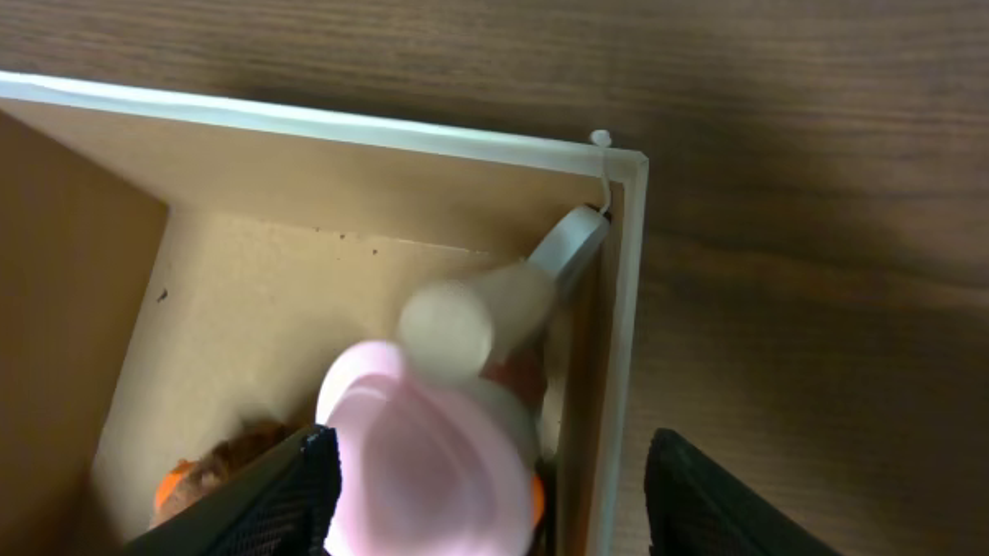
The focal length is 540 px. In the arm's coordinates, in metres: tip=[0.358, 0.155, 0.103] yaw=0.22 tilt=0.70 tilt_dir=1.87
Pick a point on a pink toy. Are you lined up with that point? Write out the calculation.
Pink toy: pixel (434, 514)
Going straight down, the gripper lands at: (493, 460)
Error right in the picture ~ -0.013 m
Error up in the picture ~ -0.011 m
Picture right, in the arm's axes = (cos(yaw), sin(yaw)) = (cos(0.22), sin(0.22)) = (0.976, 0.218)
Picture up, in the arm's axes = (-sin(yaw), cos(yaw)) = (-0.218, 0.976)
Move = error right * picture right + error up * picture up = -0.013 * (0.976, 0.218) + (-0.011) * (-0.218, 0.976) = (-0.010, -0.014) m
Target = tip + move = (0.358, 0.155) + (-0.010, -0.014) = (0.348, 0.141) m
Distance to move = sqrt((-0.010)**2 + (-0.014)**2) = 0.017 m
Lined up (within 0.02 m)? 0.017 < 0.02, so yes
